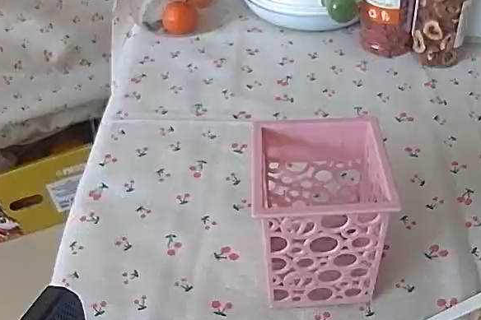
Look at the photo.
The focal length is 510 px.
Does the pink basket at <324, 190> have a width above 0.2 metres?

no

Horizontally speaking, does the pink basket at <324, 190> need to move left or right to be in the middle of the image?

left

